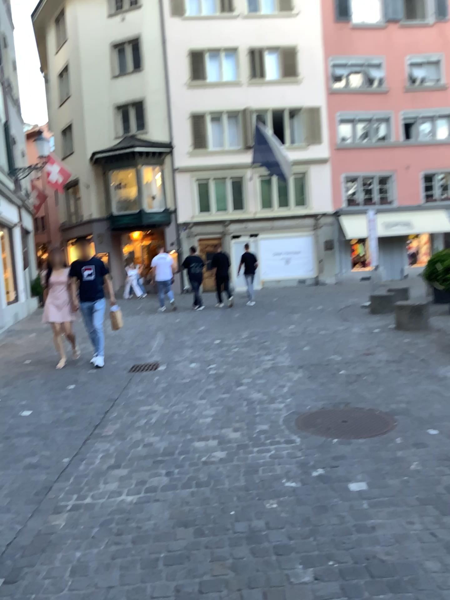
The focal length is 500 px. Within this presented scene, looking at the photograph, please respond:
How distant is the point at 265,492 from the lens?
266 cm

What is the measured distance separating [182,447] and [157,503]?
2.55 feet

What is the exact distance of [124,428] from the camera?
3928 mm

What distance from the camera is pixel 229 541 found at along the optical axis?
224 cm

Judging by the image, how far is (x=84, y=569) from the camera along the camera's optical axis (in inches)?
84.4

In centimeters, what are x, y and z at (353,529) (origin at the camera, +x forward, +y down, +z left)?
(224, 106, -58)

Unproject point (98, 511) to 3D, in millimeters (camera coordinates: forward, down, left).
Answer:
(2637, 1155, 667)

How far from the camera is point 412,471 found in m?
2.79

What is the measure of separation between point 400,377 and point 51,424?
3.13 metres

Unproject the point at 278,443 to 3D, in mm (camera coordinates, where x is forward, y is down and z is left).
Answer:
(3350, 1009, -370)

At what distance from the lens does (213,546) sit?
2.22m

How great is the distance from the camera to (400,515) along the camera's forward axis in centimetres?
233

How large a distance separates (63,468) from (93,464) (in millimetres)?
192

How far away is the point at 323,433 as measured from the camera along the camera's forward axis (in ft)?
11.3

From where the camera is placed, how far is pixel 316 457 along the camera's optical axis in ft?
10.1
